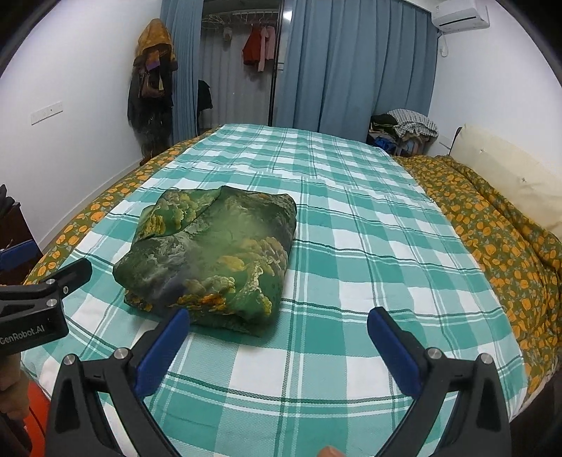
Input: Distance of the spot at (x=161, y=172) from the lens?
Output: 30.2 in
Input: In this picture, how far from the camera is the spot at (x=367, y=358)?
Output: 11.8 in
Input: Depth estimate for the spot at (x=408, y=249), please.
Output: 21.7 in
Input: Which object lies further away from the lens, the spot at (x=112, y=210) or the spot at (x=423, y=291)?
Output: The spot at (x=112, y=210)
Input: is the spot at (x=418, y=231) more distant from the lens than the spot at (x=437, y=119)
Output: No
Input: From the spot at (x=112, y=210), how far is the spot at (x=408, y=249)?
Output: 36.7 in
